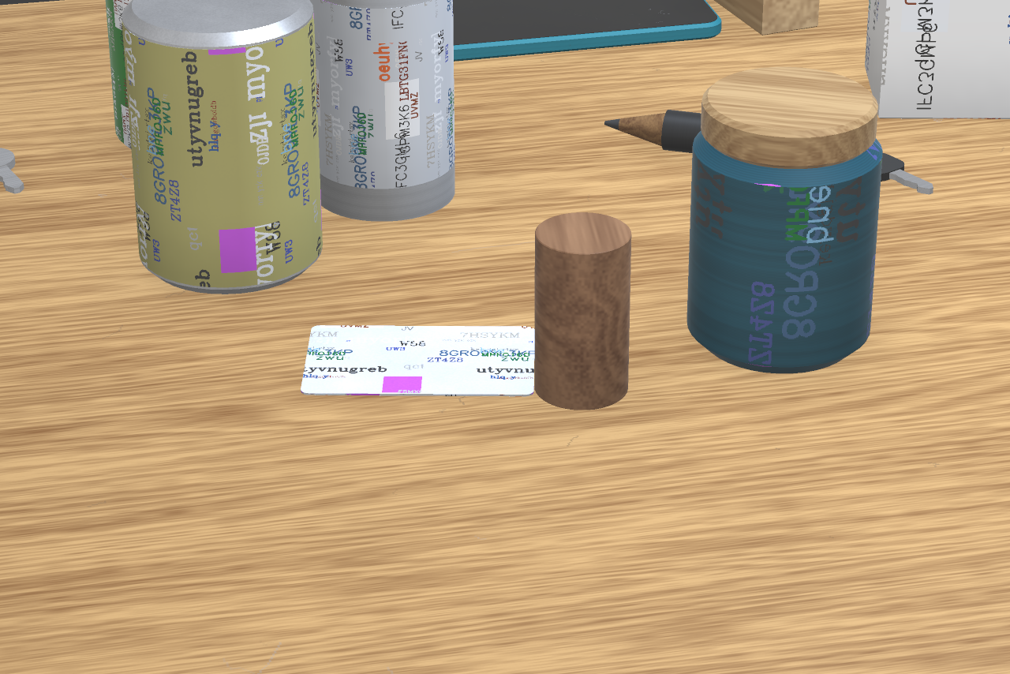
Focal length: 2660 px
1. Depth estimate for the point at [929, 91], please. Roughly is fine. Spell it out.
one thousand one hundred ninety-nine millimetres
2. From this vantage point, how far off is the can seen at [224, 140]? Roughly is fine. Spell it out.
one thousand seventeen millimetres
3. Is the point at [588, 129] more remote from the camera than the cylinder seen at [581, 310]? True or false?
true
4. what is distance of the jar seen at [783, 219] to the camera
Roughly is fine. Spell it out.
nine hundred fifty-seven millimetres
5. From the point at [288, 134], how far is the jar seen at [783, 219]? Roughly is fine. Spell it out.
two hundred one millimetres
